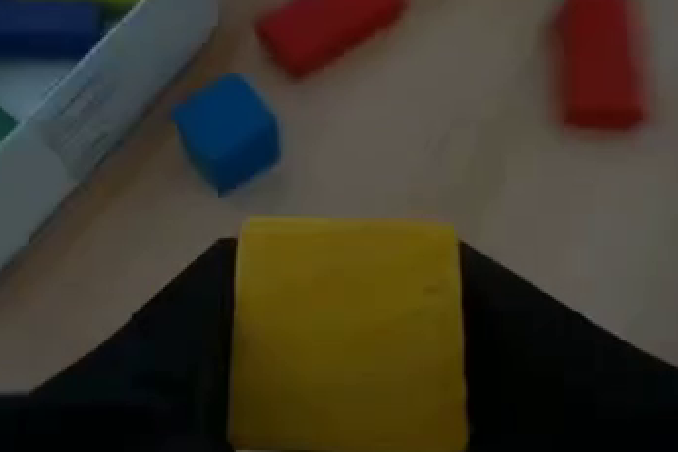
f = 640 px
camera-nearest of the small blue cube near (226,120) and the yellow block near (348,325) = the yellow block
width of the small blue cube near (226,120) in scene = 3.4 cm
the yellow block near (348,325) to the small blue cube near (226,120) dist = 15.9 cm
